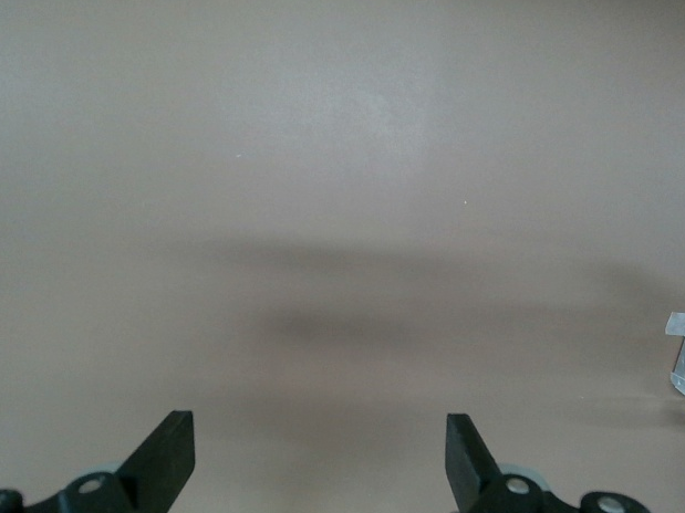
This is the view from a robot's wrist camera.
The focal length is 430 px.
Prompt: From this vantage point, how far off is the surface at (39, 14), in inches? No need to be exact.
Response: 19

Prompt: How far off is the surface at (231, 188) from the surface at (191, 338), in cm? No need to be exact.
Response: 20

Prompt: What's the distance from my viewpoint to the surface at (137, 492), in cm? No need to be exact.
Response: 11

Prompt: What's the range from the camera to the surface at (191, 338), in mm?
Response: 555

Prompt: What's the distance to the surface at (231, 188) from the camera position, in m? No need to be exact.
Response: 0.51

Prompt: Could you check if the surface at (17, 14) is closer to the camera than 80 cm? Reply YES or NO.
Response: YES

